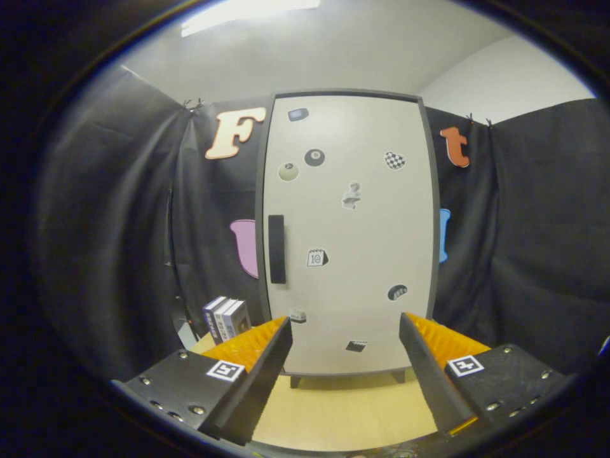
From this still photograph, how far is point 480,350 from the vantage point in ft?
0.20

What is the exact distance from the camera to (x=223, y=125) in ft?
2.82

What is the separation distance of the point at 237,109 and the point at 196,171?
1.333ft

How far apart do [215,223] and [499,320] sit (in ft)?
5.11

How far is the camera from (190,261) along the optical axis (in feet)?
2.76

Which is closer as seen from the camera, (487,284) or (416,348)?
(416,348)

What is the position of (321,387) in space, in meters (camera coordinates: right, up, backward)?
(0.016, -0.519, -0.430)

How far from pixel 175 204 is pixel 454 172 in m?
1.35

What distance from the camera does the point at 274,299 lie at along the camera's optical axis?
36.1 centimetres

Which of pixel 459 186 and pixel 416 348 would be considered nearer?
pixel 416 348

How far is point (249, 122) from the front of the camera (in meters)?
0.85

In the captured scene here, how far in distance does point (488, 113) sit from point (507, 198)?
0.78m

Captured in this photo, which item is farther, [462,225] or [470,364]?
[462,225]

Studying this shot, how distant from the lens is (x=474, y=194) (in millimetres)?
787

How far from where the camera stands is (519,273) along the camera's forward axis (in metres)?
0.59

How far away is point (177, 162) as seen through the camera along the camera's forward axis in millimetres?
826

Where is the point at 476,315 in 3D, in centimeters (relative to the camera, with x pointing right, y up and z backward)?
(96.9, -58.6, -79.8)
